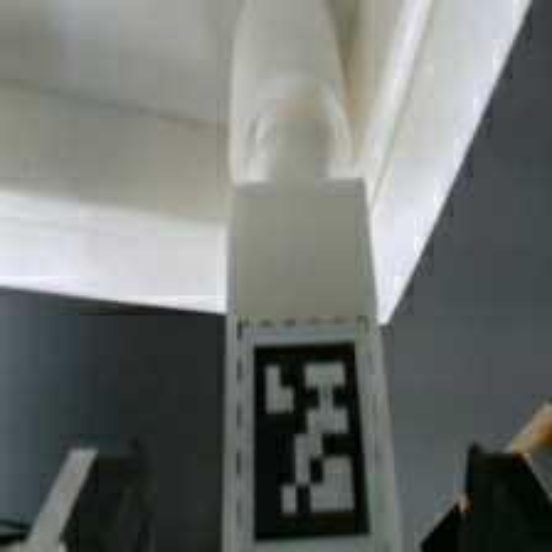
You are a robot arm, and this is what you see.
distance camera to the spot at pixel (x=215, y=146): 13.0cm
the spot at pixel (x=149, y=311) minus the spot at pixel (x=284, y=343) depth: 11.1cm
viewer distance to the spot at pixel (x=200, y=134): 13.0cm
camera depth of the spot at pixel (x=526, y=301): 19.7cm
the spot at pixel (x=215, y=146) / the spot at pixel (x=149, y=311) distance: 8.0cm
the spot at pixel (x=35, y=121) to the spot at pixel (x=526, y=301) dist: 21.6cm
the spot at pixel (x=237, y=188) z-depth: 8.7cm
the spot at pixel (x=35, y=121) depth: 12.0cm
